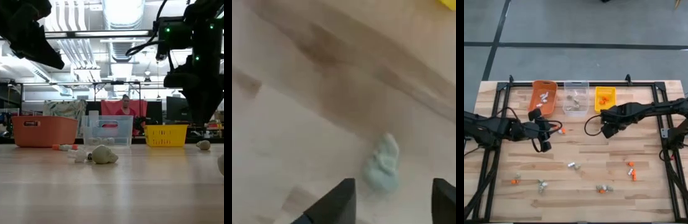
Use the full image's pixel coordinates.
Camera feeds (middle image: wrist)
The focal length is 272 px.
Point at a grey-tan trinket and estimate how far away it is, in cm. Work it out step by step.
Pixel: (382, 166)
Edges: (380, 192), (381, 136)
Size in pixels = sqrt((381 - 380)^2 + (192 - 136)^2) = 56 px
Real size: about 3.5 cm
Distance from the camera = focal length * real size / size in pixels = 272 * 3.5 / 56 = 17.0 cm
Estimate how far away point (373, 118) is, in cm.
16.3
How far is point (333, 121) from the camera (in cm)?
16.1
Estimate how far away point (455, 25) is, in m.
0.159
